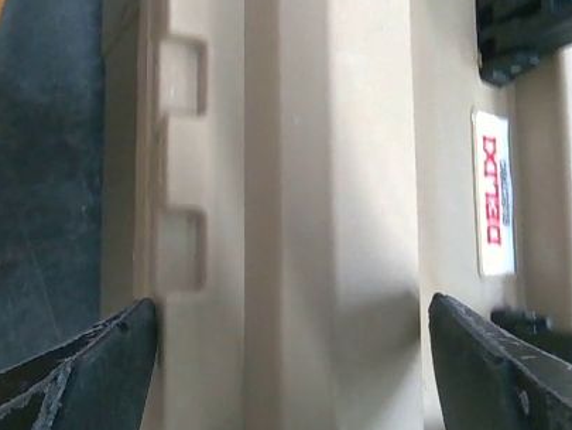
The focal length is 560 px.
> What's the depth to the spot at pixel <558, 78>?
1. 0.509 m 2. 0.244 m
2.
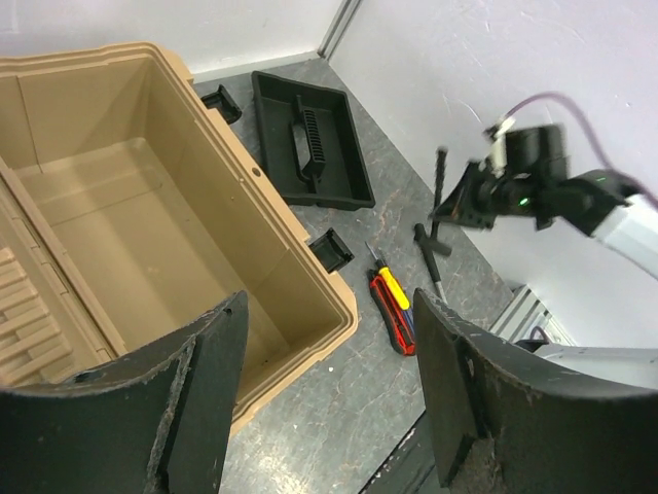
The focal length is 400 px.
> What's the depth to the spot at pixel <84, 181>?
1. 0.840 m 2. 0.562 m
2.
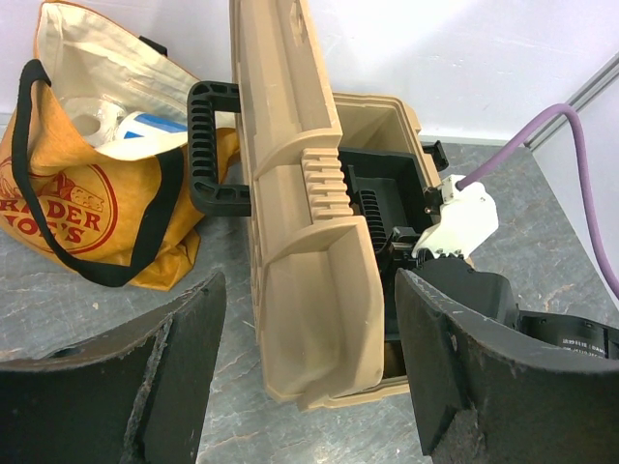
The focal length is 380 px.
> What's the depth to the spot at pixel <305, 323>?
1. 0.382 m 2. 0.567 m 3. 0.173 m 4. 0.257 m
3.
